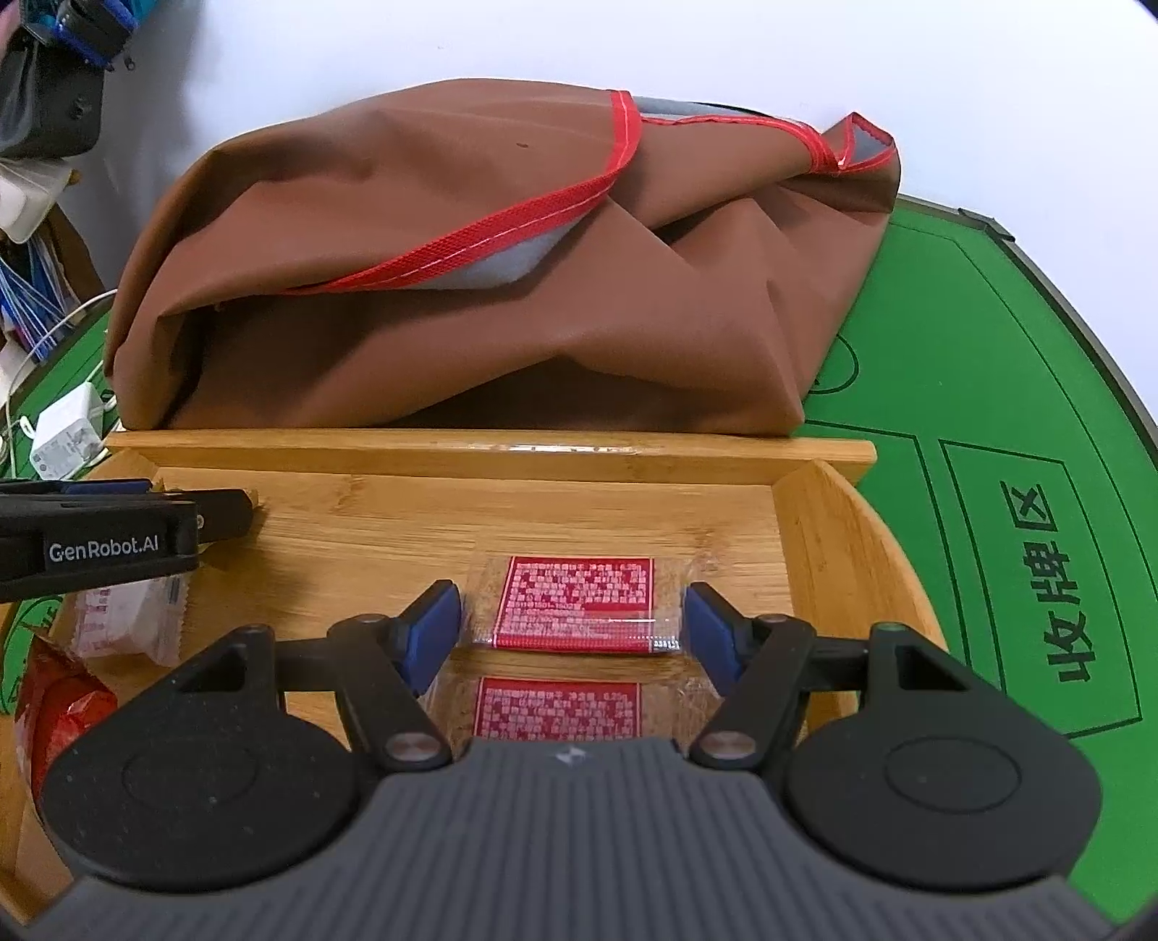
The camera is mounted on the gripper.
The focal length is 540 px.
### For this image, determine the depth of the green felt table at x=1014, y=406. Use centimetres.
24.4 cm.

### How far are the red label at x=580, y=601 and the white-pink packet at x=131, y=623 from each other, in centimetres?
16.9 cm.

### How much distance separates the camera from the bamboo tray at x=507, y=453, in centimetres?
19.7 cm.

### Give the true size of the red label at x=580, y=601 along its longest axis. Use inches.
1.8 in.

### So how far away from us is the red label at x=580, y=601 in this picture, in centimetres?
16.1 cm.

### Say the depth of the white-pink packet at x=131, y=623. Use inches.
5.7 in.

